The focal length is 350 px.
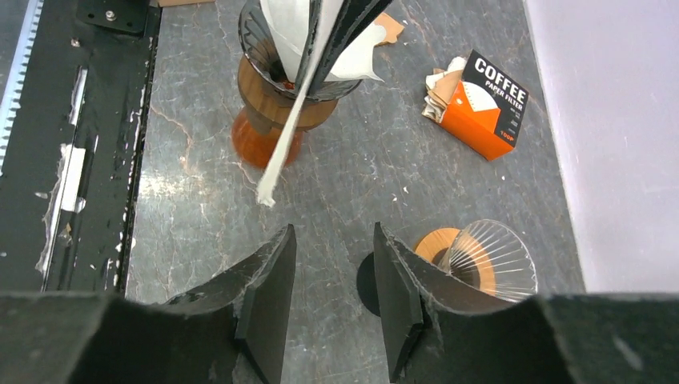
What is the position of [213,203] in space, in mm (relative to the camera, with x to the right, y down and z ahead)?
(-149, 12, 413)

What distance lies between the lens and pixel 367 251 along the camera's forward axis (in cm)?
46.8

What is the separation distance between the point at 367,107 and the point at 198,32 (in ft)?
0.847

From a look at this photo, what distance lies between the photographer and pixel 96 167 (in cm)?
37.8

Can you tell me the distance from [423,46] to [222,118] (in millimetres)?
379

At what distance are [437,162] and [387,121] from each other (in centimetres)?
10.5

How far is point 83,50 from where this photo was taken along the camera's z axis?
1.319 ft

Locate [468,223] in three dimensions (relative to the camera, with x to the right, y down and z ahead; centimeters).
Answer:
(20.5, 4.8, 54.3)

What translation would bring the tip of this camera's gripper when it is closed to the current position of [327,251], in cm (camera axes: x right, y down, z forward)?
(-1.2, 5.9, 29.8)

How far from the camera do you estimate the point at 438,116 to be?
554 mm

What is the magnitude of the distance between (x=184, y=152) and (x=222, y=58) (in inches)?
5.71

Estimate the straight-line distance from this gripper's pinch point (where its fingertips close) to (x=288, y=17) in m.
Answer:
0.211

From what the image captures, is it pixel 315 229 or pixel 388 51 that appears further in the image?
pixel 388 51

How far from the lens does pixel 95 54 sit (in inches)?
15.99

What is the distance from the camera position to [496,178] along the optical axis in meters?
0.590

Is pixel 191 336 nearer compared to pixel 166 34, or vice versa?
pixel 191 336

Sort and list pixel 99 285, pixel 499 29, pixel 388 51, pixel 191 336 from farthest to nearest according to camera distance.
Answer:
pixel 499 29, pixel 388 51, pixel 99 285, pixel 191 336

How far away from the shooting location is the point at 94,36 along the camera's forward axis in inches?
16.15

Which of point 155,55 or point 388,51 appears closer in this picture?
point 155,55

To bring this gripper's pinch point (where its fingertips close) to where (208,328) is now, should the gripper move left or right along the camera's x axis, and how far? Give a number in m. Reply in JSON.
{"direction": "left", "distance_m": 0.016}

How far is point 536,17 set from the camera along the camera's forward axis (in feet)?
2.497

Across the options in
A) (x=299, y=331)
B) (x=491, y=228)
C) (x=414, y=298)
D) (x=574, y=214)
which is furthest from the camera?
(x=574, y=214)

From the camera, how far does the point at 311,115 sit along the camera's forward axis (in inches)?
12.24

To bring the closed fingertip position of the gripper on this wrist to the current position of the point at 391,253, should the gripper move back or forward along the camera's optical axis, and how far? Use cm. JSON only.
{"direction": "back", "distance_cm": 4.2}

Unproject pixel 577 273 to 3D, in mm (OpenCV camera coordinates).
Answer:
(421, 141, 602)

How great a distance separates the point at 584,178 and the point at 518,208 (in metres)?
0.169
